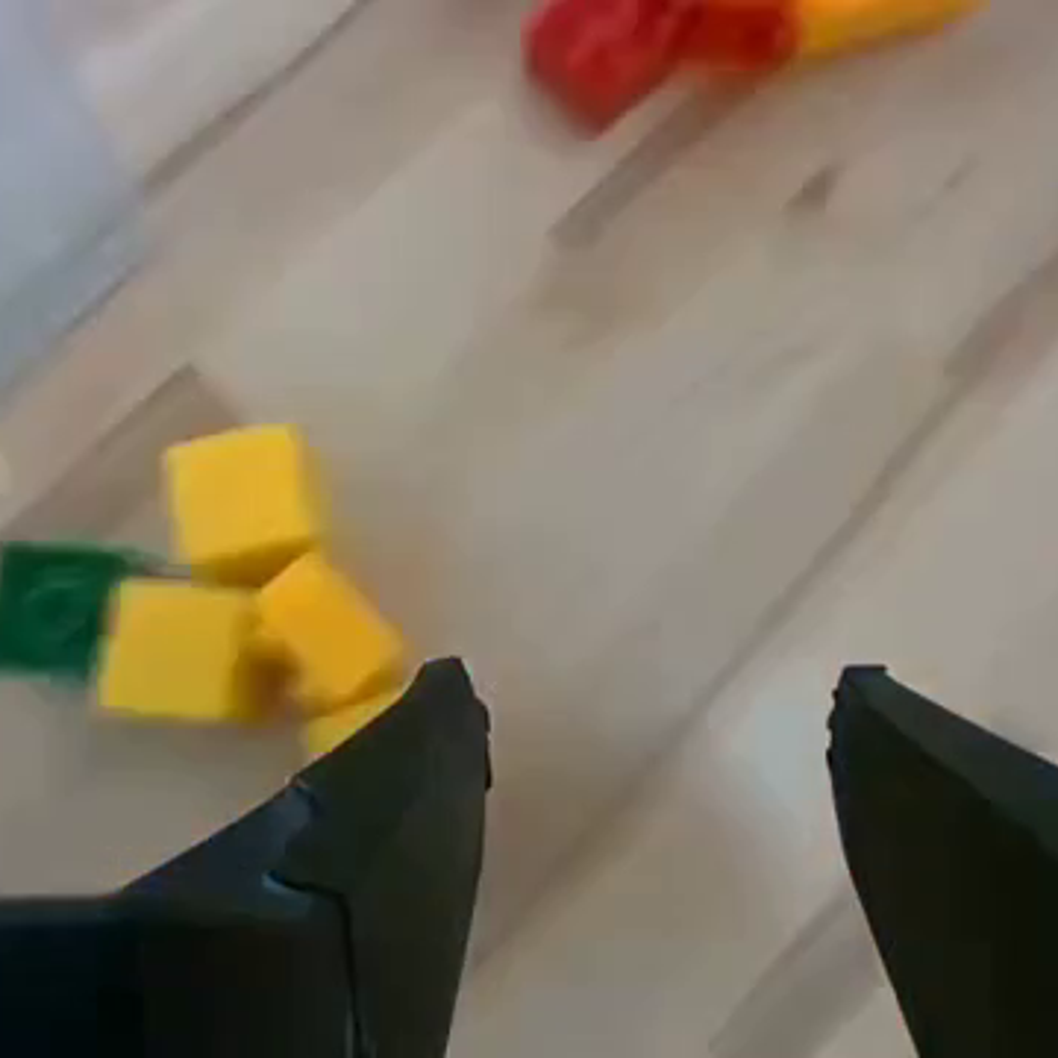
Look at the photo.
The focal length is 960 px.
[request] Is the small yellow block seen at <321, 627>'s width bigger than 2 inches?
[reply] Nope.
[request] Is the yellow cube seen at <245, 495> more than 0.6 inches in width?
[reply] Yep.
